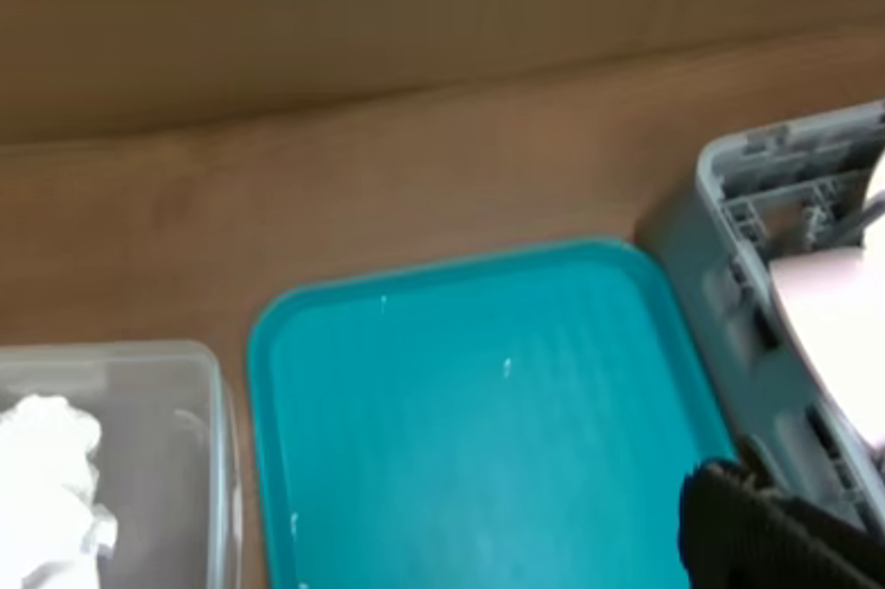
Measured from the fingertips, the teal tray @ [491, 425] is 42.6 centimetres away.
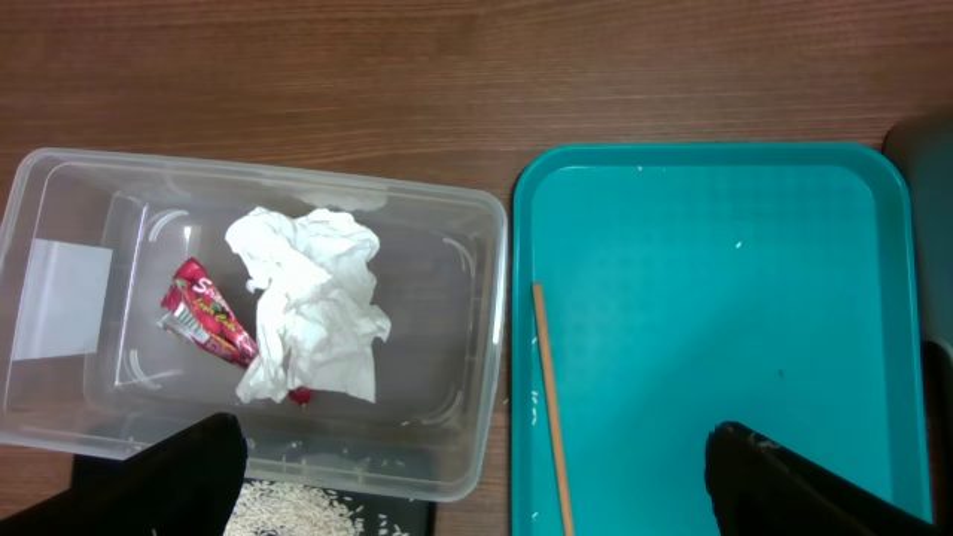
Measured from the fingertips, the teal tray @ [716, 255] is 34.9 centimetres away.
